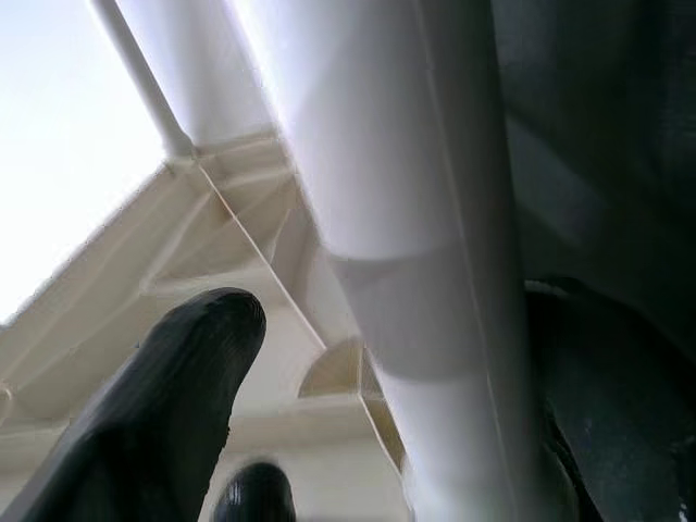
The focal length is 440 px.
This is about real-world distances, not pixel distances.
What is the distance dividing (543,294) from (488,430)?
28mm

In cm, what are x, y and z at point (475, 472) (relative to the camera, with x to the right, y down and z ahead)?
(2.6, 4.5, 9.1)

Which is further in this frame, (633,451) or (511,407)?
(511,407)

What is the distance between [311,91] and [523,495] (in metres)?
0.091

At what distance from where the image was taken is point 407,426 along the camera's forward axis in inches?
3.68

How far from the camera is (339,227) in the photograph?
0.071 m

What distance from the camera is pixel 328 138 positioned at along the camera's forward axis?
63 millimetres

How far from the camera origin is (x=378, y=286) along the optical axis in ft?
0.243

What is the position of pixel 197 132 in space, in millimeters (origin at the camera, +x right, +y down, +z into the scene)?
(-213, -174, 619)

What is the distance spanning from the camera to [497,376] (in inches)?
3.12

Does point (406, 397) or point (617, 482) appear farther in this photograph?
point (406, 397)

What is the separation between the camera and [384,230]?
2.64 inches

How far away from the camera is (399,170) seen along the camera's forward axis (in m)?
0.062

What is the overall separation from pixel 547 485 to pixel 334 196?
0.078 metres

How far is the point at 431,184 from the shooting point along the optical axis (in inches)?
2.46

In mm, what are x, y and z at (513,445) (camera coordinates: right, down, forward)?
(33, 37, 86)

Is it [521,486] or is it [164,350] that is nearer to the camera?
[164,350]

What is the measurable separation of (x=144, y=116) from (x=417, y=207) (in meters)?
0.637

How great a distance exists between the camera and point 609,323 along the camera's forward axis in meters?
0.073

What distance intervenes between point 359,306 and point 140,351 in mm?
37

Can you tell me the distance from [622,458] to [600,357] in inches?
0.59
